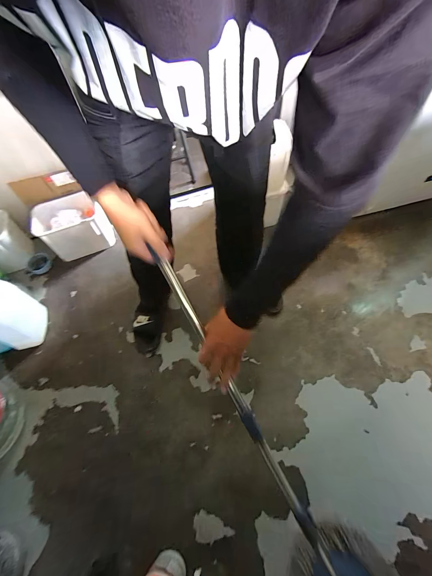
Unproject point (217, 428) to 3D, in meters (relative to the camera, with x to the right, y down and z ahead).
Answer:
(0.006, 0.468, 0.865)

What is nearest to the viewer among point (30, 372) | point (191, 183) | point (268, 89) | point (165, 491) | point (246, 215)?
point (268, 89)

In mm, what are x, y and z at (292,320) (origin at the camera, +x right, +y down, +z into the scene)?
(315, 134, 1067)

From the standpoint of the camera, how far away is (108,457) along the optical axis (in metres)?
0.84

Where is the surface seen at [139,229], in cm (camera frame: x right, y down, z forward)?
(-13.7, -10.5, 46.3)

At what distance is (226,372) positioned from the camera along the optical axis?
1.684 feet

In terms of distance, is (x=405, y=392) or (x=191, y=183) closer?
(x=405, y=392)

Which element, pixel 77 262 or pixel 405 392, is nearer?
pixel 405 392

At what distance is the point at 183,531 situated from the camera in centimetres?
73.7

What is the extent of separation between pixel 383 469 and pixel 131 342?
3.078 feet

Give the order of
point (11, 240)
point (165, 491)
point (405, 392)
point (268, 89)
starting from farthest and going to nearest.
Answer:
point (11, 240) > point (405, 392) > point (165, 491) > point (268, 89)

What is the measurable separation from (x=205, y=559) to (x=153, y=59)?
1.04 m

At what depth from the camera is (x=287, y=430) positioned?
0.85 meters

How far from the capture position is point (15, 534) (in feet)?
2.24

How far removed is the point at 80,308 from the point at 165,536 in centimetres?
87.4

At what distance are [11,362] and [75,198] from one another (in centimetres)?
73.6

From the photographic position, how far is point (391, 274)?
1.17 metres

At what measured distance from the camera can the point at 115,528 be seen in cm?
75.3

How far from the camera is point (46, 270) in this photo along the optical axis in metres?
1.26

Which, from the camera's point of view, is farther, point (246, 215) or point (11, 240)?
point (11, 240)

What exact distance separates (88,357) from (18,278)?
0.58 meters

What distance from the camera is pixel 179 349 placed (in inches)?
39.70

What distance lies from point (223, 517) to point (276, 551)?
157mm
